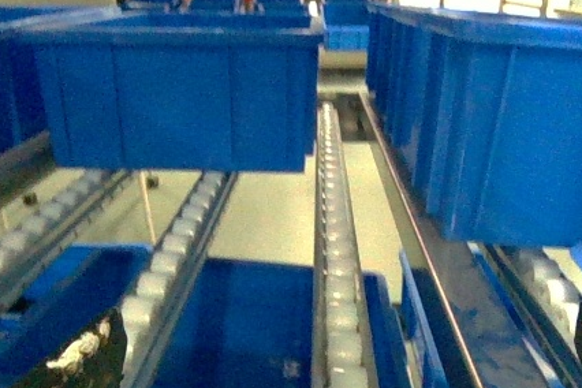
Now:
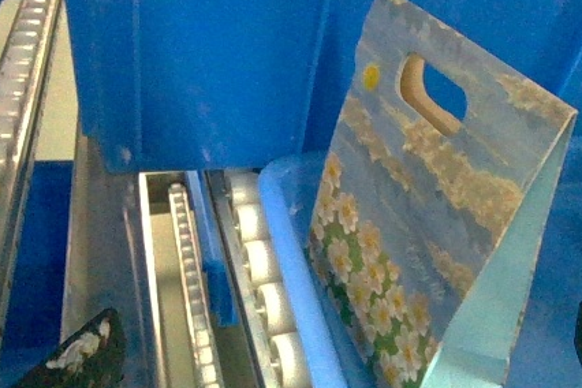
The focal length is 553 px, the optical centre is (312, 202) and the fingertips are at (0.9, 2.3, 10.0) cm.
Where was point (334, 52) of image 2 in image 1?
out of view
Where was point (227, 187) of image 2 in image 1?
[529, 268]
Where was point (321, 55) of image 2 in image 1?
out of view
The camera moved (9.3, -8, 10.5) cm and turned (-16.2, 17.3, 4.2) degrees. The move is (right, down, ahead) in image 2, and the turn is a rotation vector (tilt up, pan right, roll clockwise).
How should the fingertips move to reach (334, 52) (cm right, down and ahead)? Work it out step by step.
Same point in image 1: out of view, so can't triangulate
Depth ≈ 32.4 cm
Right of the camera = (x − centre x) × depth ÷ focal length = (334 − 312) × 32.4 ÷ 553 = 1.3 cm
Down from the camera = (y − centre y) × depth ÷ focal length = (52 − 202) × 32.4 ÷ 553 = -8.8 cm
Offset = (right, down, depth) − fingertips = (1.3, -8.8, 32.4) − (0.9, 2.3, 10.0) = (0.4, -11.1, 22.4) cm
Between the fingers? no
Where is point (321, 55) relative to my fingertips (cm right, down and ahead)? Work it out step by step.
Same point in image 1: out of view, so can't triangulate
Depth ≈ 32.2 cm
Right of the camera = (x − centre x) × depth ÷ focal length = (321 − 312) × 32.2 ÷ 553 = 0.5 cm
Down from the camera = (y − centre y) × depth ÷ focal length = (55 − 202) × 32.2 ÷ 553 = -8.6 cm
Offset = (right, down, depth) − fingertips = (0.5, -8.6, 32.2) − (0.9, 2.3, 10.0) = (-0.4, -10.9, 22.2) cm
Between the fingers? no
